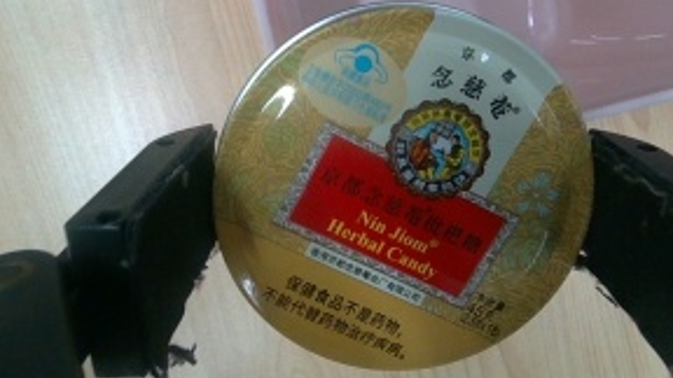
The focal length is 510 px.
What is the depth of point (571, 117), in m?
0.083
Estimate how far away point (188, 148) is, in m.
0.087
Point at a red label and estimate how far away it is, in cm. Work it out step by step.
Position in the image: (426, 236)
Opposite edges: (312, 178), (482, 260)
Size in pixels = √((482 - 312)² + (260 - 178)²) = 189 px
True size ≈ 3.3 cm
Depth = focal length × true size / size in pixels = 510 × 3.3 / 189 = 8.9 cm
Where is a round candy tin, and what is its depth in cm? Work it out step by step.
Position in the image: (405, 169)
Opposite edges: (216, 185), (592, 185)
Size in pixels = 592 - 216 = 376 px
True size ≈ 6.4 cm
Depth = focal length × true size / size in pixels = 510 × 6.4 / 376 = 8.7 cm
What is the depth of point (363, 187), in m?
0.085
